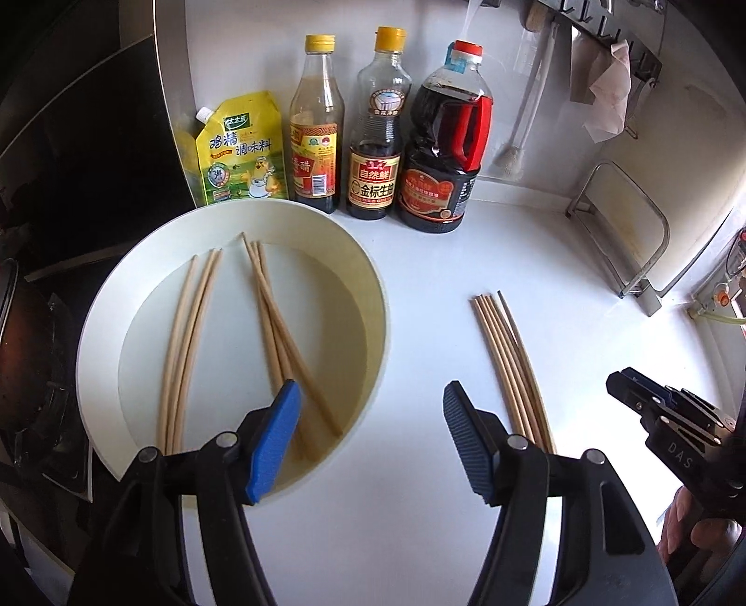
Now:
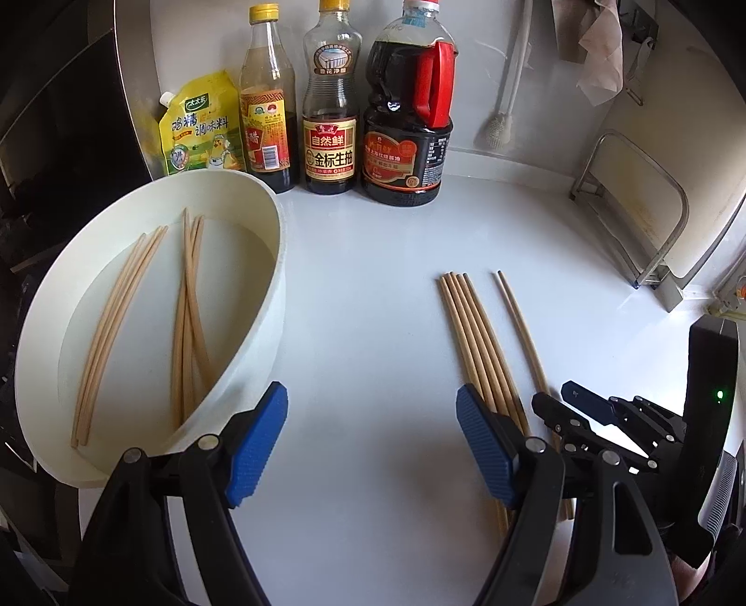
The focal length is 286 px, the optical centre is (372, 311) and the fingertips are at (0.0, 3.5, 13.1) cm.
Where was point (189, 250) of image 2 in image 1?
[260, 273]
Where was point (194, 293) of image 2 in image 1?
[279, 314]
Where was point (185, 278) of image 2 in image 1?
[263, 299]
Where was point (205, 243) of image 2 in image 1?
[271, 266]
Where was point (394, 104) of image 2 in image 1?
[438, 150]
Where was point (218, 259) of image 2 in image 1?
[289, 283]
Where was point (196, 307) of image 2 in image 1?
[285, 328]
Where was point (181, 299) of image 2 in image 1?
[265, 319]
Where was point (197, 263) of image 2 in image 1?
[270, 285]
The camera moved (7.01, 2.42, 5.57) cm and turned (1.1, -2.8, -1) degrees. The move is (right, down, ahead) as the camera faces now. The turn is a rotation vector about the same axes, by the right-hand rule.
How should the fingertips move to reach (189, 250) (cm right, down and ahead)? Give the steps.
Match in image 1: (260, 273)
Lens distortion: too large to triangulate
Estimated depth ≈ 21.8 cm
Right of the camera ≈ -16.6 cm
Down from the camera ≈ -5.6 cm
Offset = (right, down, depth) − fingertips = (-16.6, -5.6, 21.8) − (0.0, 3.5, 13.1) = (-16.6, -9.1, 8.7) cm
Would the fingertips close on that exact spot? no
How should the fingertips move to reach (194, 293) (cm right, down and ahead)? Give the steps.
Match in image 1: (279, 314)
Lens distortion: too large to triangulate
Estimated depth ≈ 19.7 cm
Right of the camera ≈ -14.2 cm
Down from the camera ≈ -1.5 cm
Offset = (right, down, depth) − fingertips = (-14.2, -1.5, 19.7) − (0.0, 3.5, 13.1) = (-14.2, -5.0, 6.6) cm
Would the fingertips close on that exact spot? no
